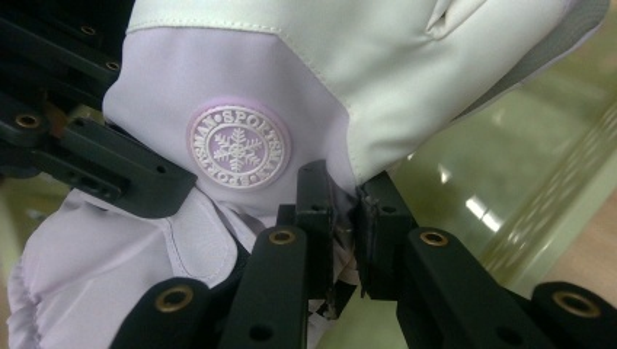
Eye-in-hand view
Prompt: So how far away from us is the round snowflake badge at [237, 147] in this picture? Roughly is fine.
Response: ~9 cm.

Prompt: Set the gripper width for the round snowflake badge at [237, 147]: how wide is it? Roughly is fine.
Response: ~3 cm.

